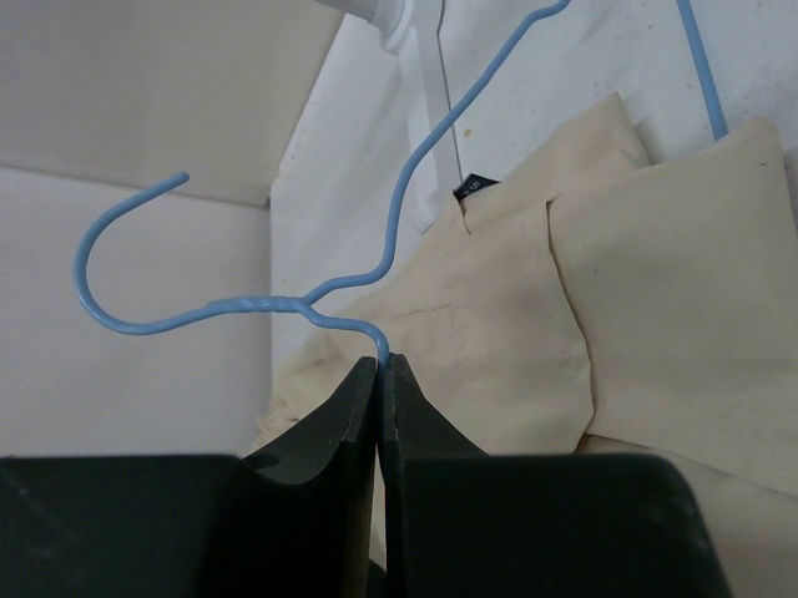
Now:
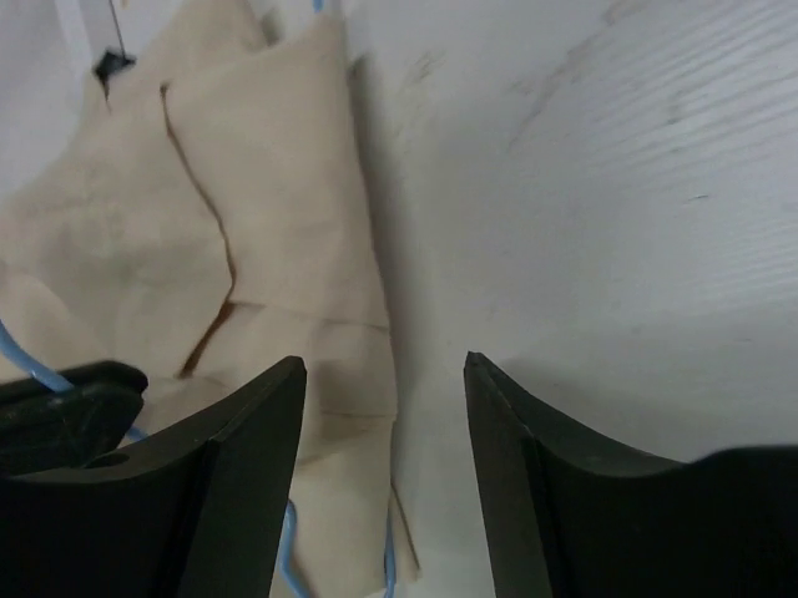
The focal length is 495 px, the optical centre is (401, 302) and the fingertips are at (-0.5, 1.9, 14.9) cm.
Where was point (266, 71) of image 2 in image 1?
[674, 181]
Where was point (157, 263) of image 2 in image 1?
[494, 377]
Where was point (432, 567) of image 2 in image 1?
out of view
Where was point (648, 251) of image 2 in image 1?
out of view
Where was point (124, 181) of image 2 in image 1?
[479, 292]
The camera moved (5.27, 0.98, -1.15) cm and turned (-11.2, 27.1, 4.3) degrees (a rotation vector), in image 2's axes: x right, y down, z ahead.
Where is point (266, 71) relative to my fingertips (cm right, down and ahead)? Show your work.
In image 1: (674, 181)
Lens distortion: small
Without the rotation = (674, 181) rotated by (11.2, -27.1, -4.3) degrees = (412, 83)
Disparity in x = 412 - 266 = 146 px
Pixels from centre = 412 - 401 = 11 px
Depth = (focal length * move right - pixels from centre * move ahead) / disparity = (495 * 5.27 - 11 * (-1.15)) / 146 = (2608.65 - (-12.65)) / 146 = 2621.3 / 146 = 18.0 cm
Right of the camera = (x - centre x) * depth / focal length = (266 - 401) * 18.0 / 495 = -4.9 cm
Down from the camera = (y - centre y) * depth / focal length = (71 - 302) * 18.0 / 495 = -8.4 cm
From the fingertips = (right, down, depth) - fingertips = (-4.9, -8.4, 18.0) - (-0.5, 1.9, 14.9) = (-4.4, -10.3, 3.1) cm
Between the fingers? no
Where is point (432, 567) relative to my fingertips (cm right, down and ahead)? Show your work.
In image 1: out of view, so can't triangulate
Estimated depth ~ 20.5 cm
Right of the camera = (x - centre x) * depth / focal length = (432 - 401) * 20.5 / 495 = 1.3 cm
Down from the camera = (y - centre y) * depth / focal length = (567 - 302) * 20.5 / 495 = 11.0 cm
From the fingertips = (right, down, depth) - fingertips = (1.3, 11.0, 20.5) - (-0.5, 1.9, 14.9) = (1.8, 9.1, 5.6) cm
Between the fingers? no
